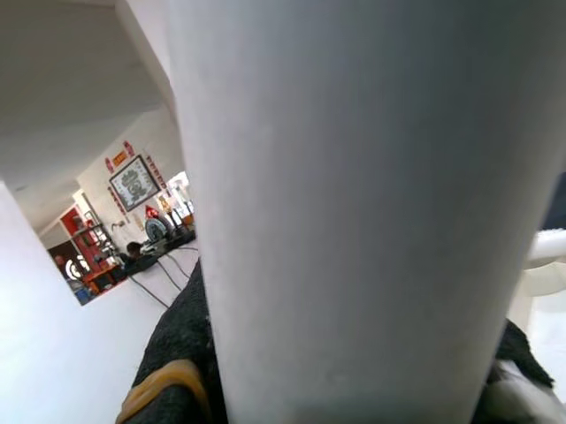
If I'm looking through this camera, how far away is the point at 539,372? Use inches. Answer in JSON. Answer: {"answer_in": 2.4}
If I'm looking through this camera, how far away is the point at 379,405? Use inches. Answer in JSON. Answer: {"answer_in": 2.4}
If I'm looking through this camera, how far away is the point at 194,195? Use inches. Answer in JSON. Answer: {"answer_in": 2.4}
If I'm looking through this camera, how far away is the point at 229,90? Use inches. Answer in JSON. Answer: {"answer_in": 1.9}
